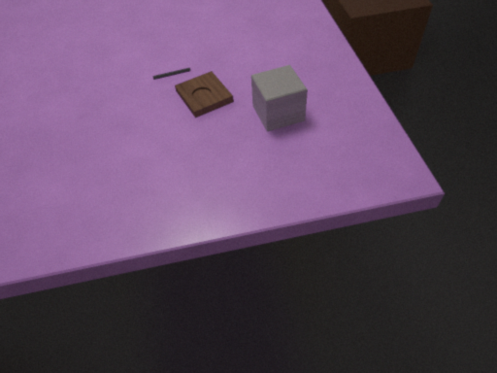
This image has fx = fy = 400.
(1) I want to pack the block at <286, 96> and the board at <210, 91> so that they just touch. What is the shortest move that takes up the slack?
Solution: approximately 3 centimeters
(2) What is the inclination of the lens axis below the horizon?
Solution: approximately 53 deg
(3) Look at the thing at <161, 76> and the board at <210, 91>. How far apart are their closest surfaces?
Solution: approximately 3 centimeters
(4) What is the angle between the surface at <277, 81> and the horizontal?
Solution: approximately 0 deg
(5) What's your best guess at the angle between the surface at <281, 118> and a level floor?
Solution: approximately 90 deg
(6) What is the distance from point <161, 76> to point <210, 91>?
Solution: approximately 9 centimeters
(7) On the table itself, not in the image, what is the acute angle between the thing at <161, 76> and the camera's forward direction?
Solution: approximately 77 deg
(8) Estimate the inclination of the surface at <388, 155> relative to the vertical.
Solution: approximately 90 deg
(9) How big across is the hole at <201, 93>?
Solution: approximately 3 centimeters
